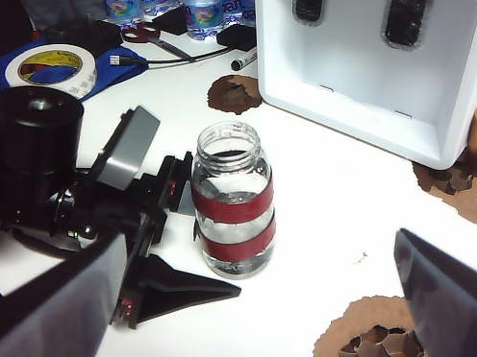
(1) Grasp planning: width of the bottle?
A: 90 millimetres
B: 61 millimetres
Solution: B
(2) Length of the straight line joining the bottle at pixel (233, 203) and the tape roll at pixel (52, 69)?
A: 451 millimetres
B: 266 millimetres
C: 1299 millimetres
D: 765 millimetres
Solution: A
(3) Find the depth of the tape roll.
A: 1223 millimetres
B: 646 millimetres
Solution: B
